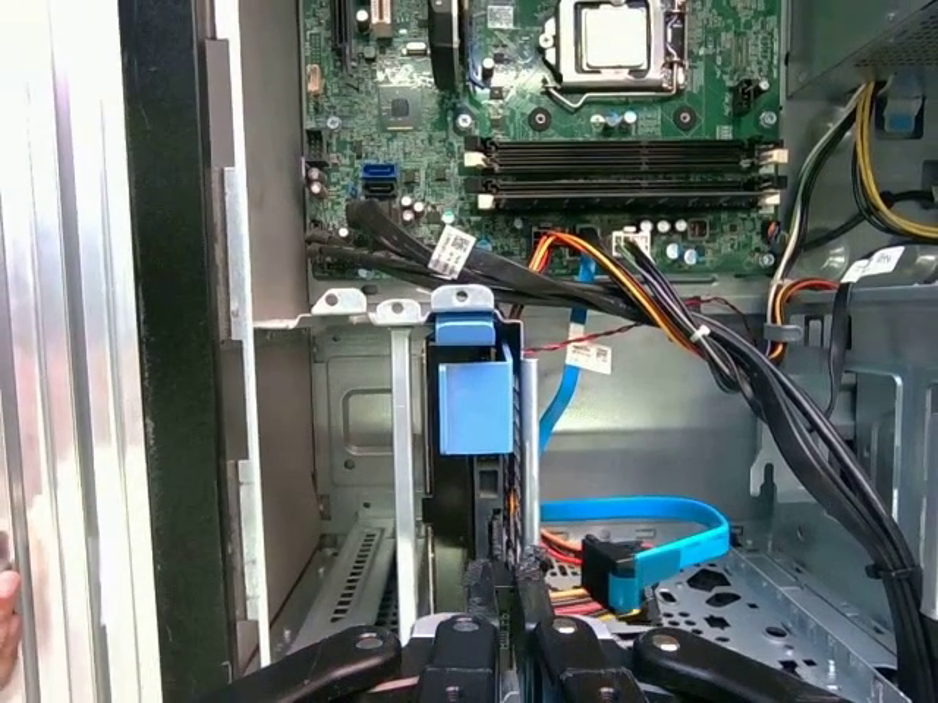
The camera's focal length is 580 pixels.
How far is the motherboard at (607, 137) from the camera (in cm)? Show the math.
Physical size ≈ 24.1 cm
Edges: (305, 137), (778, 137)
Size in pixels = 778 − 305 = 473 px
Depth = focal length × physical size ÷ size in pixels = 580 × 24.1 ÷ 473 = 29.6 cm
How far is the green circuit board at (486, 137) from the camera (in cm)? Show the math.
Physical size ≈ 23.9 cm
Edges: (307, 137), (777, 137)
Size in pixels = 777 − 307 = 470 px
Depth = focal length × physical size ÷ size in pixels = 580 × 23.9 ÷ 470 = 29.5 cm
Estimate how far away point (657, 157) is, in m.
0.290
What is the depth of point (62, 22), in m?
0.304
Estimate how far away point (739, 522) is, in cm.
32.9
